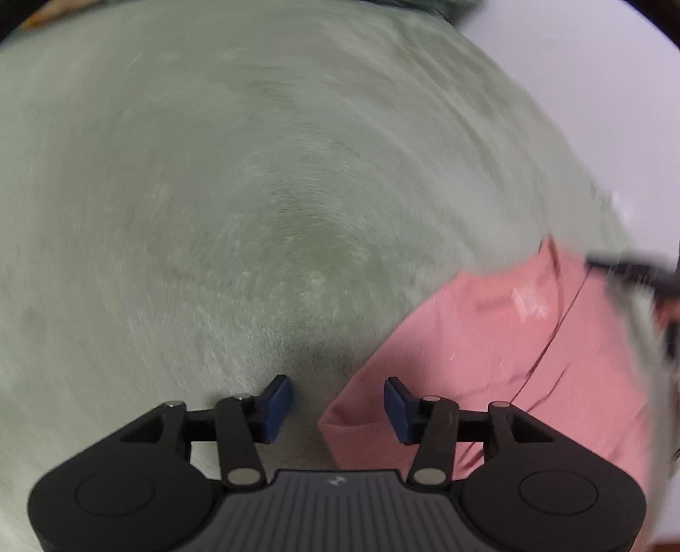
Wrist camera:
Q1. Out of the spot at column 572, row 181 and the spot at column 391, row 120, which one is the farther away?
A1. spot at column 572, row 181

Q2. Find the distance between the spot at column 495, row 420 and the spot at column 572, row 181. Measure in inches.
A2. 21.0

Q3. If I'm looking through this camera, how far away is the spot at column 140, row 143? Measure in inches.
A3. 6.5

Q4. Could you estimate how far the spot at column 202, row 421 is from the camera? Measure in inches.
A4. 3.4

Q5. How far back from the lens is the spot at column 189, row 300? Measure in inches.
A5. 5.8

